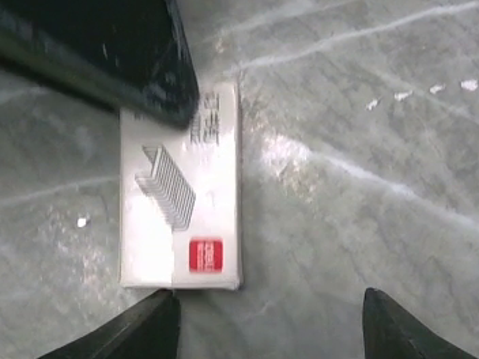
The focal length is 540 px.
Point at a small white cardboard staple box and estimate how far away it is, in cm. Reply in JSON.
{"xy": [178, 174], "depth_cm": 14.2}
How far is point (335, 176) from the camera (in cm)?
15.5
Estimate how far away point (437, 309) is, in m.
0.155
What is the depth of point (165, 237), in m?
0.143
